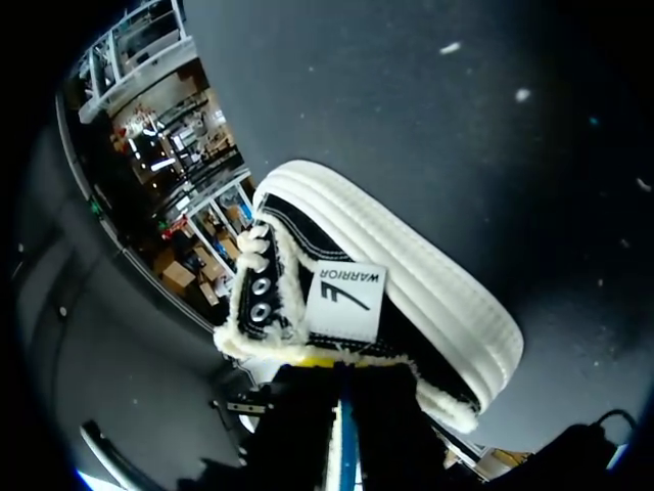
Find the distance between pixel (x=482, y=152) and the camera. Answer in mm. Roughly is fine. Tell me briefly. Answer: Pixel (x=482, y=152) sits about 49mm away.
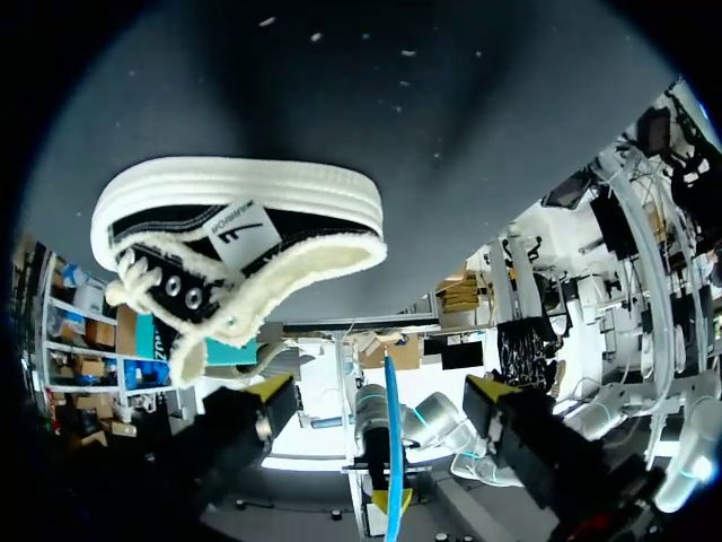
Find the distance between pixel (x=385, y=138) and the camera. Answer in mm. Roughly is fine. Tell me briefly. Answer: Pixel (x=385, y=138) sits about 116mm away.
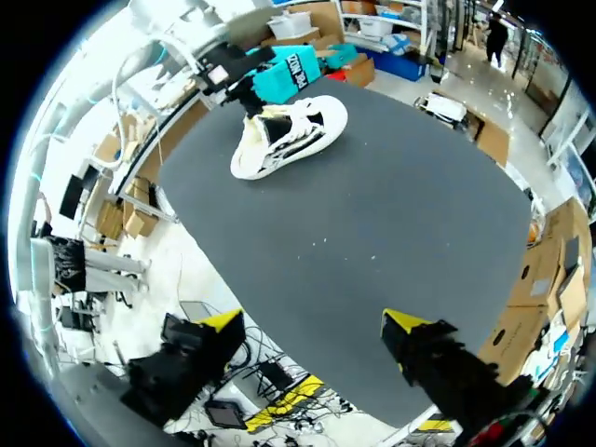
Find the distance between pixel (x=234, y=210) and the camera. Answer in mm. Roughly is fine. Tell me briefly. Answer: Pixel (x=234, y=210) sits about 447mm away.
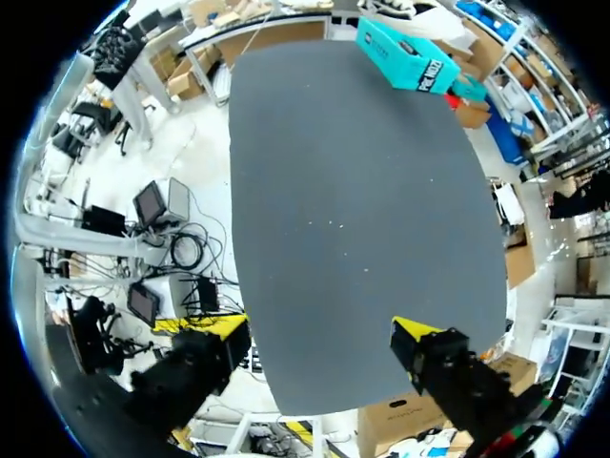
Find the distance between pixel (x=300, y=256) and the camera. Answer in mm. Roughly is fine. Tell me briefly. Answer: Pixel (x=300, y=256) sits about 380mm away.
